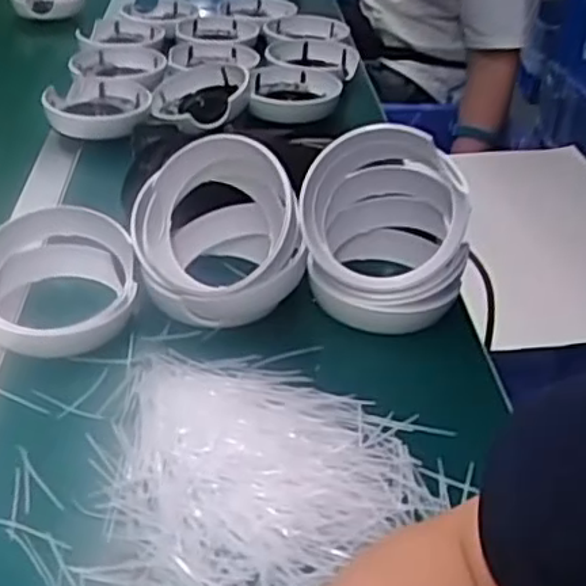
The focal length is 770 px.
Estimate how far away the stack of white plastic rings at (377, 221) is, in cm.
58.8
